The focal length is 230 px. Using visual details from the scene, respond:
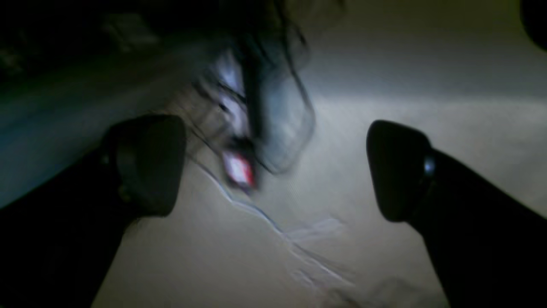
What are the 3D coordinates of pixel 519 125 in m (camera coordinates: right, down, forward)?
(0.541, -0.064, 0.509)

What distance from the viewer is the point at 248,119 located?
546mm

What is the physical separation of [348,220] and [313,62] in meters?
0.43

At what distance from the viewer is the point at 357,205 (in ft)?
2.07

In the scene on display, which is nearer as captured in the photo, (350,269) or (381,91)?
(381,91)

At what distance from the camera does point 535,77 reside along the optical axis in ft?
1.53

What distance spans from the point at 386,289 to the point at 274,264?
37.7cm

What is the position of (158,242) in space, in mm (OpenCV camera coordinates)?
(-372, 284, 750)

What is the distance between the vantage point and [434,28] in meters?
0.45

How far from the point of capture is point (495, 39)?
1.462ft

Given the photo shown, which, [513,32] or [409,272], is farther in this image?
[409,272]

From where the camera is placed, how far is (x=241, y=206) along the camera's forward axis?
0.66 metres

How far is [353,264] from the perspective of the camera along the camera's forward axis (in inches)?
28.45

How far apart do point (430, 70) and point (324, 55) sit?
0.718 ft

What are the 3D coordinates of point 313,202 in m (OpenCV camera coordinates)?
(0.107, 0.132, 0.639)

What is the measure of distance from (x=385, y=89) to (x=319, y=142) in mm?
182

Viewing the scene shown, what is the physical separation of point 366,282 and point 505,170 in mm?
495

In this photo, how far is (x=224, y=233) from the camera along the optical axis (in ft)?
2.34

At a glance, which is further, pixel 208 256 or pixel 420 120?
pixel 208 256

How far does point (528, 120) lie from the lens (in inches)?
19.77

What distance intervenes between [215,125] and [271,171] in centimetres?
18.1
